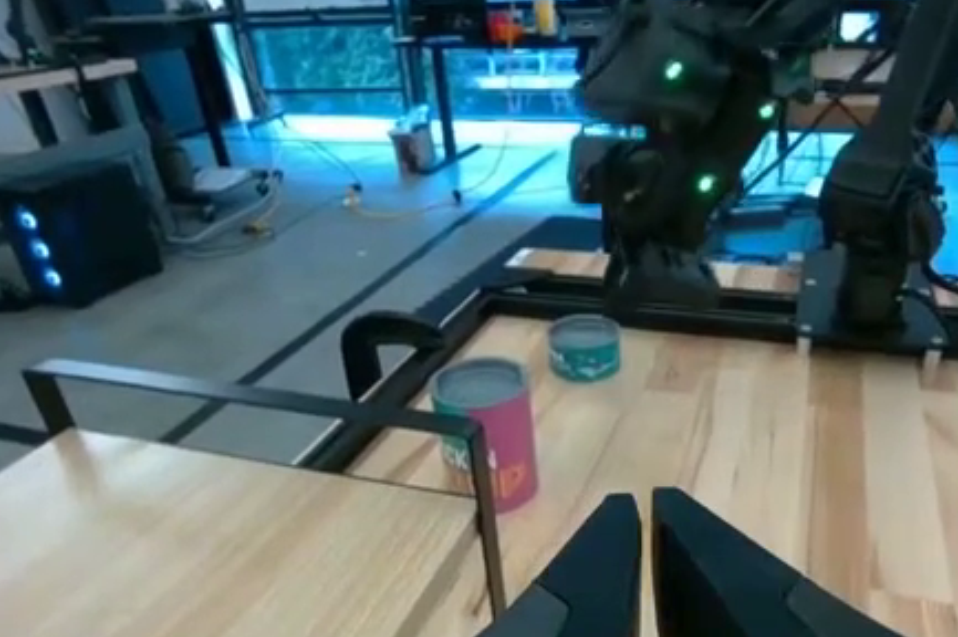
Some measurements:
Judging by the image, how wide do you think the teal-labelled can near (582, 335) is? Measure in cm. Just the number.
6.1
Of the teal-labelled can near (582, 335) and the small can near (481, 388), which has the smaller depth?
small can
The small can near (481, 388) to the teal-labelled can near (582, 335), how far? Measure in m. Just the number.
0.188
